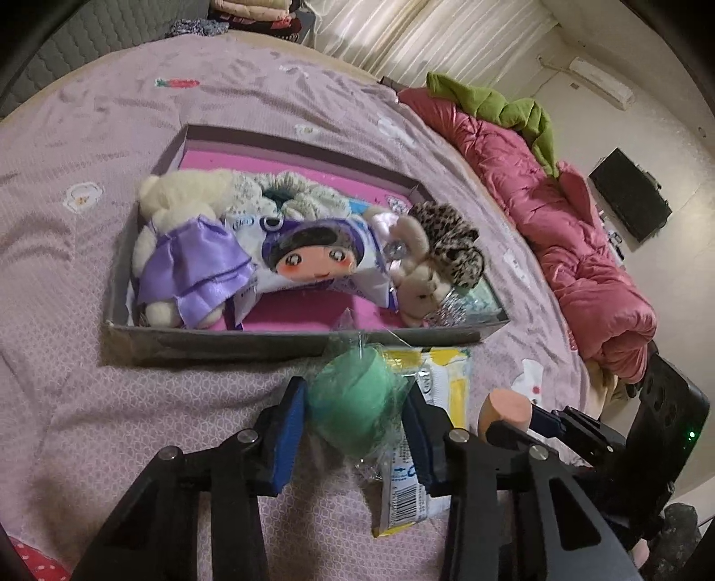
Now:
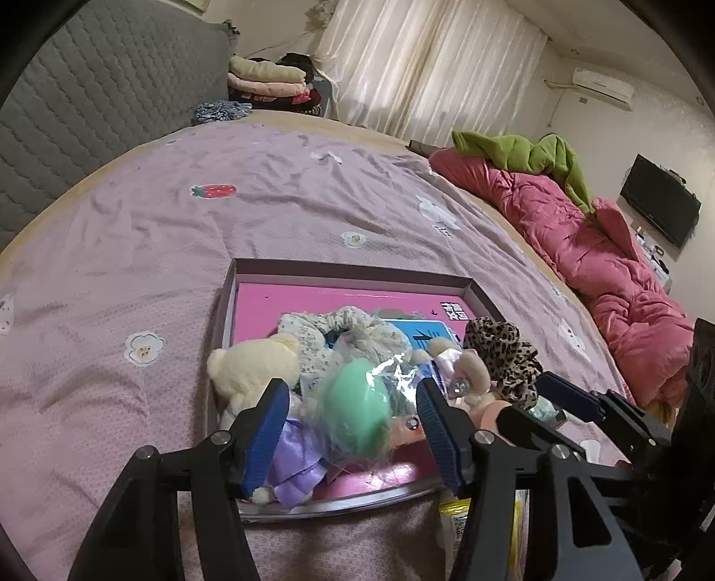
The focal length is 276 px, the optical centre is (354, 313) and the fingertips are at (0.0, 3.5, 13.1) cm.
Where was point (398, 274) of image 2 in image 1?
[345, 159]
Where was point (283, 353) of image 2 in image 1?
[217, 180]
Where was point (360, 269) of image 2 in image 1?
[307, 147]
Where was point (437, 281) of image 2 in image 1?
[384, 175]
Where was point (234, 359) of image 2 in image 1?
[167, 180]
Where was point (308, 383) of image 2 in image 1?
[234, 222]
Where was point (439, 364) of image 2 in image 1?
[374, 226]
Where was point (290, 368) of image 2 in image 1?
[221, 190]
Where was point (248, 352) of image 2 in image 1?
[183, 173]
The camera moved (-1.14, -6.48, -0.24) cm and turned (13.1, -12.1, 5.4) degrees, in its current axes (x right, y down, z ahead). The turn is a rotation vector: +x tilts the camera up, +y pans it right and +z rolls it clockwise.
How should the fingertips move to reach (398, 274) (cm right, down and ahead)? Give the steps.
Same point in image 1: (345, 159)
Lens distortion: too large to triangulate
Depth ~ 31.5 cm
Right of the camera = (x - centre x) * depth / focal length = (398 - 354) * 31.5 / 276 = 5.0 cm
Down from the camera = (y - centre y) * depth / focal length = (274 - 313) * 31.5 / 276 = -4.5 cm
From the fingertips = (right, down, depth) - fingertips = (5.0, -4.5, 31.5) - (0.0, 3.5, 13.1) = (5.0, -8.0, 18.4) cm
Is that point where the fingertips would close? no
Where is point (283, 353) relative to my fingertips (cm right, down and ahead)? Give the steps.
Same point in image 1: (217, 180)
Lens distortion: too large to triangulate
Depth ~ 16.8 cm
Right of the camera = (x - centre x) * depth / focal length = (283 - 354) * 16.8 / 276 = -4.3 cm
Down from the camera = (y - centre y) * depth / focal length = (353 - 313) * 16.8 / 276 = 2.4 cm
From the fingertips = (right, down, depth) - fingertips = (-4.3, 2.4, 16.8) - (0.0, 3.5, 13.1) = (-4.3, -1.1, 3.7) cm
Is that point where the fingertips would close? no
